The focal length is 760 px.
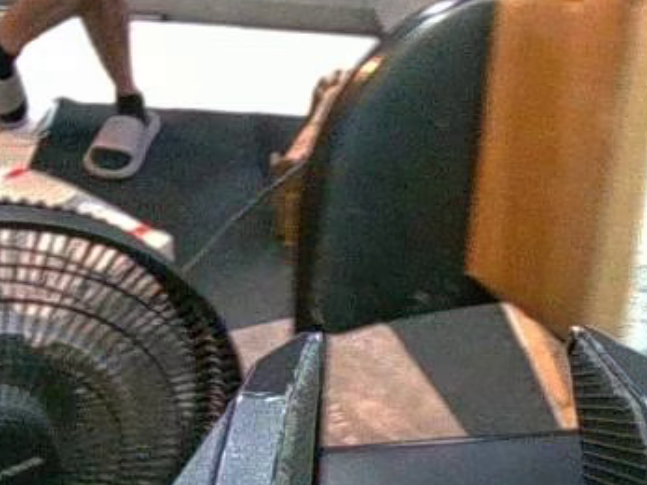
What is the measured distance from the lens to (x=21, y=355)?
1.557ft

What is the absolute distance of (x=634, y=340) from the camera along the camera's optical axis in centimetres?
33.7

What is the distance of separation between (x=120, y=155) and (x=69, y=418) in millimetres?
1001

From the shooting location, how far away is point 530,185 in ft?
1.226

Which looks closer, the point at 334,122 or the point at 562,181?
the point at 562,181

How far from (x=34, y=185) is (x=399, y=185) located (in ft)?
2.564

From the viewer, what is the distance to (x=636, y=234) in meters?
0.325

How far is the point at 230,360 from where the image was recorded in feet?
1.818

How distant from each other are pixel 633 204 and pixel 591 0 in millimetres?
87

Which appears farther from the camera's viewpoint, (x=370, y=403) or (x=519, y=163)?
(x=370, y=403)

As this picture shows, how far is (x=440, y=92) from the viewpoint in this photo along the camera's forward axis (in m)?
0.407

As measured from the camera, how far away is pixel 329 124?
415 millimetres

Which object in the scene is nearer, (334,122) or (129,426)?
(334,122)

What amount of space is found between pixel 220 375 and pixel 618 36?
0.361 m

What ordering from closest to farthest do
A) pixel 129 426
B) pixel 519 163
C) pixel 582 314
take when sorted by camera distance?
pixel 582 314
pixel 519 163
pixel 129 426

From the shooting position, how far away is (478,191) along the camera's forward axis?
0.428 meters

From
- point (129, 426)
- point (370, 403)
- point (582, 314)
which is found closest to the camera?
point (582, 314)

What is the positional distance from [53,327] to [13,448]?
7.9 cm

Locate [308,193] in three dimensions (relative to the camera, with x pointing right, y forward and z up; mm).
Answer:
(-7, 417, 26)

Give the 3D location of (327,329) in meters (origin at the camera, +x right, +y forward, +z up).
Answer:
(0.003, 0.420, -0.048)

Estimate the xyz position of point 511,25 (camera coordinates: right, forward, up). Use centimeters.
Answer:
(9.5, 38.4, 10.9)

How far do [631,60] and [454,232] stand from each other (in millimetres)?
150

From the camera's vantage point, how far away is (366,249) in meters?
0.415
